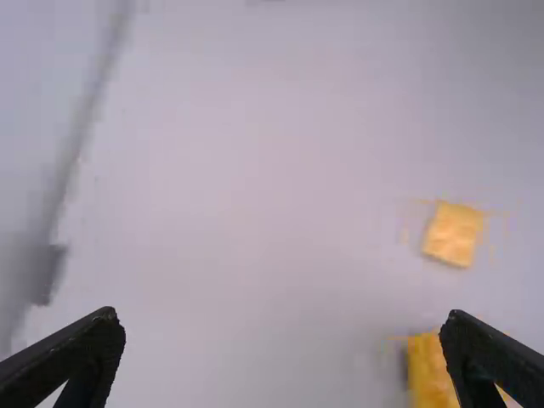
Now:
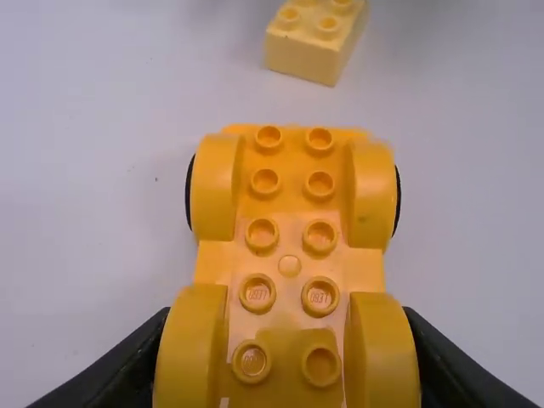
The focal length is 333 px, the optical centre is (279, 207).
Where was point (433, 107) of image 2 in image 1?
[505, 286]
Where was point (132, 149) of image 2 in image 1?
[328, 312]
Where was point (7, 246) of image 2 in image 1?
[280, 367]
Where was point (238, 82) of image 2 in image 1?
[381, 265]
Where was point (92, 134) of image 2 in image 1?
[303, 302]
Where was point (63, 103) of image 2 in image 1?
[282, 279]
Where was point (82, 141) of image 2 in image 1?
[299, 306]
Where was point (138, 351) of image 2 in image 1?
on the gripper
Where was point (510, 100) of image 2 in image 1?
out of view
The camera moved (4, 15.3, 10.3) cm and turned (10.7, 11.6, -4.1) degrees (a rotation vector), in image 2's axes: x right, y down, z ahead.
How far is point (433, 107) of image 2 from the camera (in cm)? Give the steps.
Same point in image 1: (505, 286)
Lens distortion: small
Without the rotation = (505, 286) rotated by (-10.7, -11.6, 4.1) degrees = (420, 356)
Shift in y = 356 - 107 = 249 px
Pixels from centre = 356 - 207 = 149 px
Depth = (focal length * move down - pixels from centre * move ahead) / shift = (333 * 15.3 - 149 * 10.3) / 249 = (5094.9 - 1534.7) / 249 = 3560.2 / 249 = 14.3 cm
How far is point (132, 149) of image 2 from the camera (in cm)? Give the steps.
Same point in image 1: (328, 312)
Lens distortion: small
Without the rotation = (328, 312) rotated by (-10.7, -11.6, 4.1) degrees = (251, 386)
Shift in y = 386 - 149 = 237 px
Pixels from centre = 386 - 207 = 179 px
Depth = (focal length * move down - pixels from centre * move ahead) / shift = (333 * 15.3 - 179 * 10.3) / 237 = (5094.9 - 1843.7) / 237 = 3251.2 / 237 = 13.7 cm
